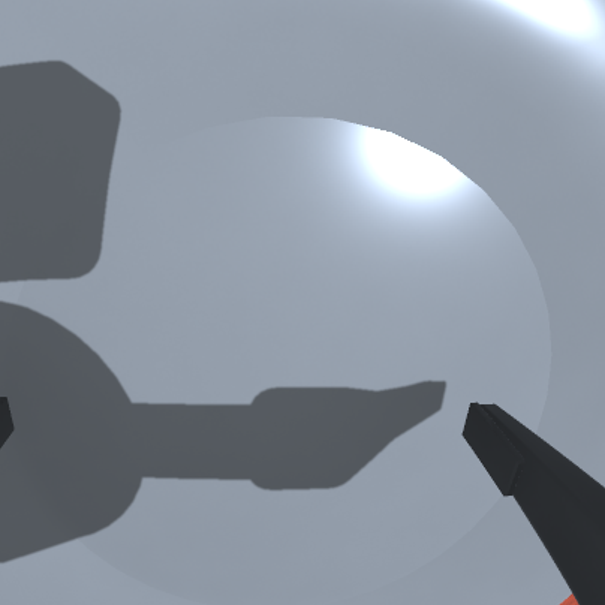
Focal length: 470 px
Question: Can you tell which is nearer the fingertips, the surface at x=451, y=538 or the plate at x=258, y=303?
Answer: plate

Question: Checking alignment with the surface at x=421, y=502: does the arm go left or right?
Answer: right

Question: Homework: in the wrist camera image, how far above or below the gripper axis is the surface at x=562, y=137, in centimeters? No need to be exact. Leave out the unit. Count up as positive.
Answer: +7

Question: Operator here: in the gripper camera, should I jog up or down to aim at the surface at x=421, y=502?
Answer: down

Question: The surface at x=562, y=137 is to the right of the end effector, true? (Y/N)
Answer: Y.

